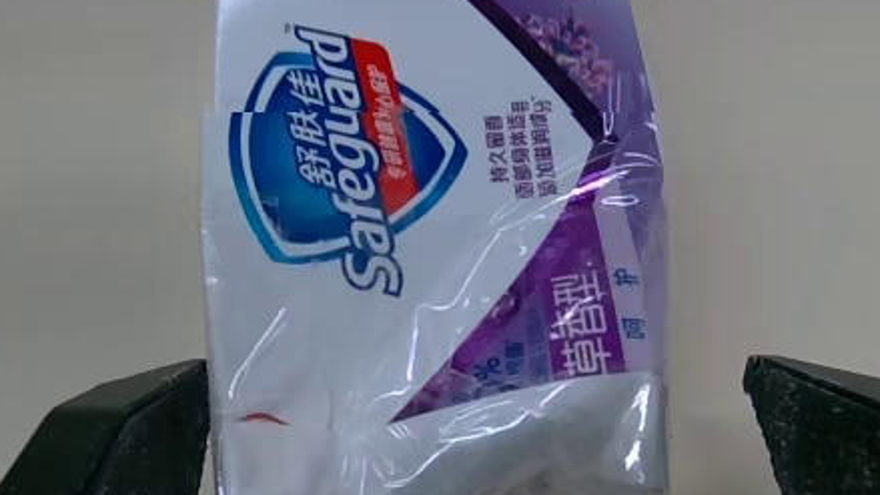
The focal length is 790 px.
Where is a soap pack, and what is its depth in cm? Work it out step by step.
Location: (427, 247)
Edge pixels: (203, 219), (664, 216)
Size in pixels = √((664 - 203)² + (219 - 216)²) = 461 px
Actual size ≈ 5.8 cm
Depth = focal length · actual size / size in pixels = 790 · 5.8 / 461 = 9.9 cm
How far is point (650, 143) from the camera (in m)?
0.105
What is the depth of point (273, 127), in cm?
10.1
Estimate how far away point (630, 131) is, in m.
0.105
